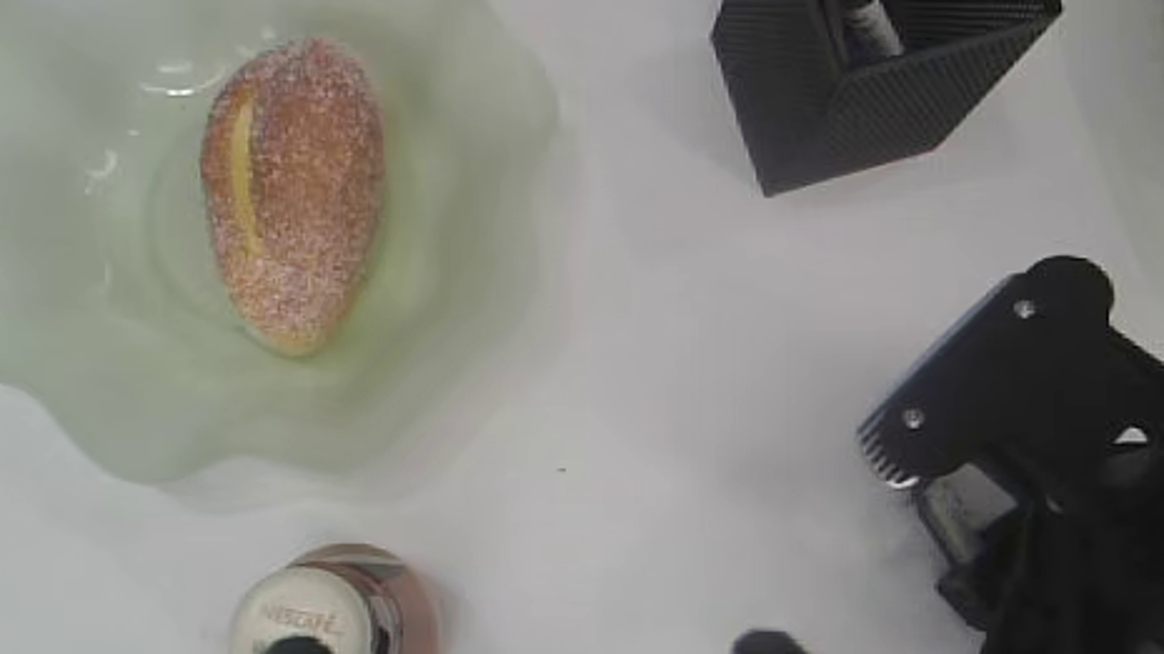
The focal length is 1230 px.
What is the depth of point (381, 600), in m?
0.319
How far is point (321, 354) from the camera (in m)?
0.458
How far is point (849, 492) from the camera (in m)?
0.458
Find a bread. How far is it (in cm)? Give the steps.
Pixel: (299, 189)
Opposite edges: (292, 43), (292, 357)
Apparent size = 357 − 43 = 314 px
Actual size ≈ 11.0 cm
Distance from the camera = focal length × actual size / apparent size = 1230 × 11.0 / 314 = 43.1 cm
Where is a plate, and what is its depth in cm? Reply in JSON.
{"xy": [8, 139], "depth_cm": 44.2}
